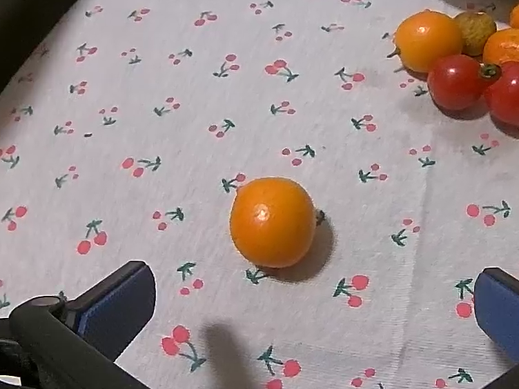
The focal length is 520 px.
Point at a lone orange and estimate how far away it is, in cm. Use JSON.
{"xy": [272, 221], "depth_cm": 18.3}
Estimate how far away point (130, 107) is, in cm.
25.9
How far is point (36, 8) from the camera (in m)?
0.320
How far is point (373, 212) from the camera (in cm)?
21.7
